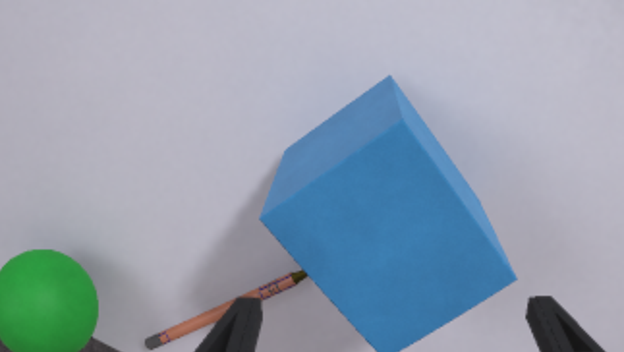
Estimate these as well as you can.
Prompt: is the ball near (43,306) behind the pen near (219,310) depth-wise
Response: Nope

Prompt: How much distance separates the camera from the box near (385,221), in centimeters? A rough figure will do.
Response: 23 centimeters

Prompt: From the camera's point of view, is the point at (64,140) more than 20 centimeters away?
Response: Yep

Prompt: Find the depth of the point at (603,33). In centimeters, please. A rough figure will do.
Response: 28 centimeters

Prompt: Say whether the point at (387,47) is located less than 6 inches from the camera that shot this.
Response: Nope

